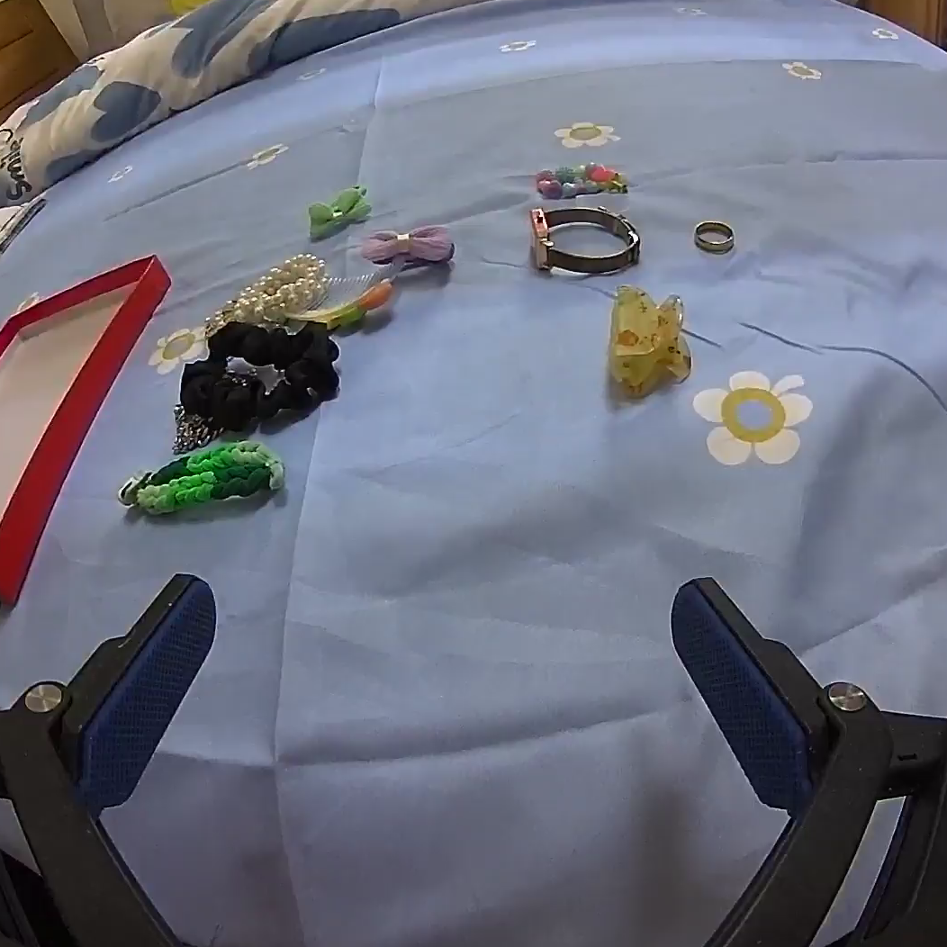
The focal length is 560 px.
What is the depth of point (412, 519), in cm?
19.9
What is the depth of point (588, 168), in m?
0.324
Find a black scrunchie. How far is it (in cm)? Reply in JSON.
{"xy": [229, 401], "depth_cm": 24.5}
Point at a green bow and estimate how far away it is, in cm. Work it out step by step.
Location: (349, 207)
Edges: (309, 224), (367, 200)
Size in pixels = sqrt((367 - 309)^2 + (224 - 200)^2) = 63 px
True size: about 4.4 cm
Depth = focal length * true size / size in pixels = 560 * 4.4 / 63 = 39.1 cm
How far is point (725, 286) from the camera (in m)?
0.240
